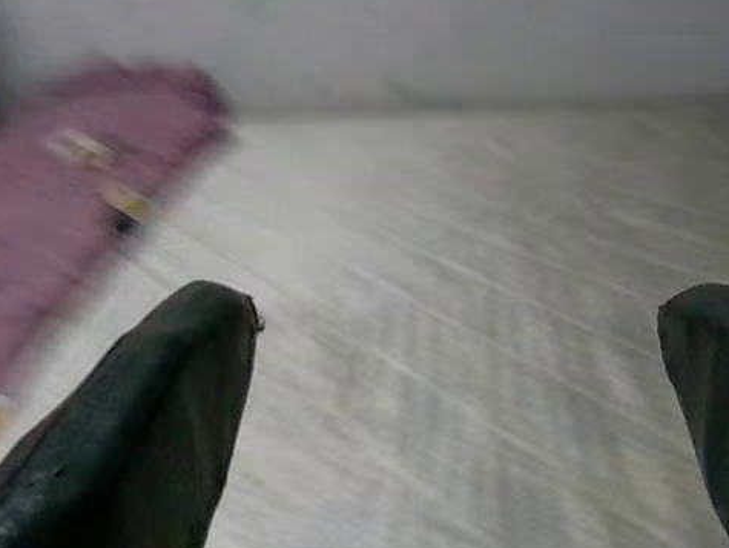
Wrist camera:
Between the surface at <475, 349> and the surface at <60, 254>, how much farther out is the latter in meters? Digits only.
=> 0.238
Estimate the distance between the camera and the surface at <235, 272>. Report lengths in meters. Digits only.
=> 0.889
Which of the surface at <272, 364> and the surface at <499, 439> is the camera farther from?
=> surface at <272, 364>
